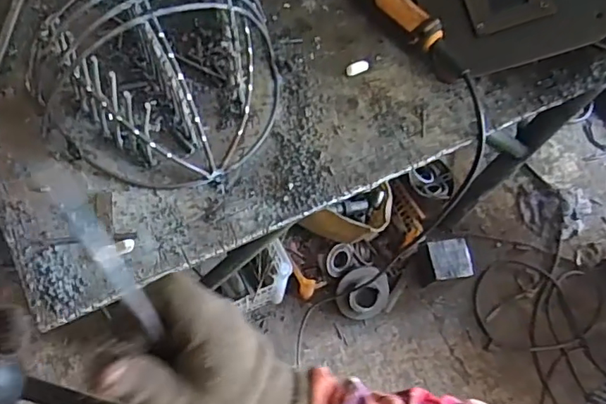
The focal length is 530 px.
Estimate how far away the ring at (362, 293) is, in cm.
133.0
